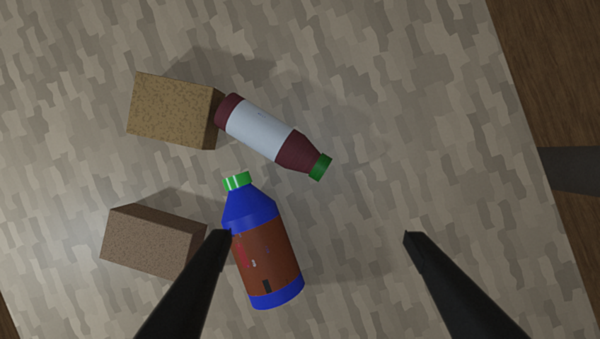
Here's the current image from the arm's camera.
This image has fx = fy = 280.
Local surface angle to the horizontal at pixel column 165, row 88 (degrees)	0°
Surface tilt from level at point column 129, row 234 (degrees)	0°
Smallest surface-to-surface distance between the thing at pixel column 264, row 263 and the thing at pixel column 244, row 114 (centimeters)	2 centimetres
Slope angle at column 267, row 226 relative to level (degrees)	42°
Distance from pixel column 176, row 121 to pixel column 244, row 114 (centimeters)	7 centimetres
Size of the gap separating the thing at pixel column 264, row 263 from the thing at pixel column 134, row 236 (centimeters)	3 centimetres
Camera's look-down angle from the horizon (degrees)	84°
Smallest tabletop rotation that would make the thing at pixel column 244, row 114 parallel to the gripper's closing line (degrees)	30°
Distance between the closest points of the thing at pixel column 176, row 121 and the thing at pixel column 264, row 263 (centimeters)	4 centimetres
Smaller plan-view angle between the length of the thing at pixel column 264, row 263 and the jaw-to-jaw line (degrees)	69°
